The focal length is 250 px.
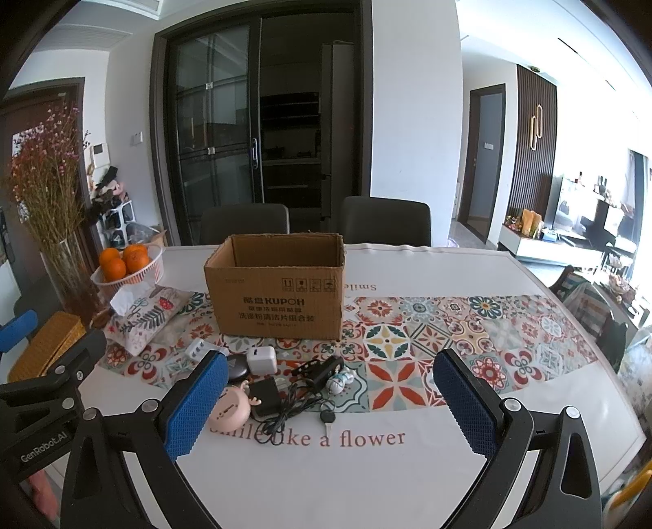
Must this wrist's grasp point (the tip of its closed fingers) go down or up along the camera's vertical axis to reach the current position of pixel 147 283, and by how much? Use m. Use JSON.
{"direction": "up", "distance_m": 0.030}

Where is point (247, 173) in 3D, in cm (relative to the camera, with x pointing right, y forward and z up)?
(-56.8, 156.6, 73.8)

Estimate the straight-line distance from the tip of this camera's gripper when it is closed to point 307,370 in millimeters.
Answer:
273

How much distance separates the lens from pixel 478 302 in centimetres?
54.6

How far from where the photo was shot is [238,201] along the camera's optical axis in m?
1.674

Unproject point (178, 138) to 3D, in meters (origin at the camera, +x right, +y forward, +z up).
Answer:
(-1.120, 1.388, 1.046)

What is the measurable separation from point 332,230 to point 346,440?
173.3cm

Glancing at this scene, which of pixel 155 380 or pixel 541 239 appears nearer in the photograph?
pixel 155 380

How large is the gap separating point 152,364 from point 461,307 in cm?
67.5

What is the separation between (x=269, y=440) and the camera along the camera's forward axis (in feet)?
0.909

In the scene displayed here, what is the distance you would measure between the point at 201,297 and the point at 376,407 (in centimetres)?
47.3

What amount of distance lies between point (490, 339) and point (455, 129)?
1.456 meters

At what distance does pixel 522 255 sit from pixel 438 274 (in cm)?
220.8

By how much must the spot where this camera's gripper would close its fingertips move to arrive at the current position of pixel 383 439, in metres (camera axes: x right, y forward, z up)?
(0.072, 0.157, -0.180)

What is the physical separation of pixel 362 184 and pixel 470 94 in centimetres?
298.0

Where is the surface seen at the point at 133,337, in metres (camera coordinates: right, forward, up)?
(-0.379, 0.368, -0.111)

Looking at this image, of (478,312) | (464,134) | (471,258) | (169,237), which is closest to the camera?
(478,312)

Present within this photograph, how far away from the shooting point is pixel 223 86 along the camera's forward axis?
3.982 ft

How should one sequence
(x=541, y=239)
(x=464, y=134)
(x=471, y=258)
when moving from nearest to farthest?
(x=471, y=258)
(x=541, y=239)
(x=464, y=134)

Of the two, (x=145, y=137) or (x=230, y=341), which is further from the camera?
(x=145, y=137)

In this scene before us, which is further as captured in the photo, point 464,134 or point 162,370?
point 464,134

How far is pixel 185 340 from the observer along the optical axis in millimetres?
436

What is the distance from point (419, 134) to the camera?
51.21 inches

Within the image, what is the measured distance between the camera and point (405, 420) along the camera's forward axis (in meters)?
0.309

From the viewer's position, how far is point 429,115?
4.031 ft

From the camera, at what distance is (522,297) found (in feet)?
1.818

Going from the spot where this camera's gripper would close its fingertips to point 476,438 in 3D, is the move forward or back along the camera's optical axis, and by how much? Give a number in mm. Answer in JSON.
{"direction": "back", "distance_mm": 67}
